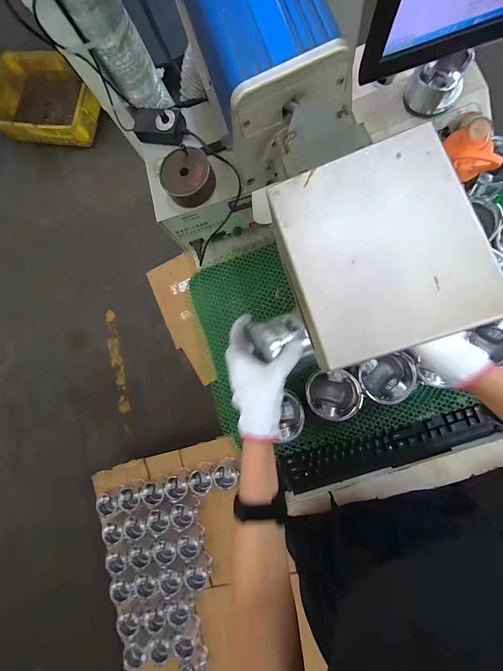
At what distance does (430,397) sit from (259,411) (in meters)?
0.38

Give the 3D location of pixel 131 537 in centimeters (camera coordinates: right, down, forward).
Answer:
(-47.2, 79.4, 110.1)

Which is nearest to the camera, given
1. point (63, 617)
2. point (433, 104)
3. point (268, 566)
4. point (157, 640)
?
point (268, 566)

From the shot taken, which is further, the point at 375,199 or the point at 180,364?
the point at 180,364

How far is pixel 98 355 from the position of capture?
1.63 meters

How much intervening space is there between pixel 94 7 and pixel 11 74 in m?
2.11

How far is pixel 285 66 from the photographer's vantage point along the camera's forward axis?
0.18 meters

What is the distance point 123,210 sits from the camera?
202.4cm

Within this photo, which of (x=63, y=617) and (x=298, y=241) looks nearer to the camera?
(x=298, y=241)

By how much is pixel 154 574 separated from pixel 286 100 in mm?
1453

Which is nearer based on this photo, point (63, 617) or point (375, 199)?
point (375, 199)

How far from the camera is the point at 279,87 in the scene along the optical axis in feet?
0.62

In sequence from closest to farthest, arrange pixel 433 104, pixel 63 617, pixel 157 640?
pixel 433 104
pixel 157 640
pixel 63 617

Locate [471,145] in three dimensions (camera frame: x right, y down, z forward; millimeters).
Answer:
(317, -274, 404)

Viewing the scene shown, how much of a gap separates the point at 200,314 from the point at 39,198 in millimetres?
1897

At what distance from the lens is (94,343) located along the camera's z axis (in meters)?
1.67

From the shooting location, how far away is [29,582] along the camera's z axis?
4.188ft

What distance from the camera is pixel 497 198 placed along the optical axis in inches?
22.14

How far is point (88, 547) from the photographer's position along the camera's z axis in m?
1.43

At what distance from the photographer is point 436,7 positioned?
302 millimetres

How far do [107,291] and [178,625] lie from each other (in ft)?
5.77

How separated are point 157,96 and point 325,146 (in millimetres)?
576

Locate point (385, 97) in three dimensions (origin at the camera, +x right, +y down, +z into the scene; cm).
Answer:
(27.0, -48.0, 56.5)
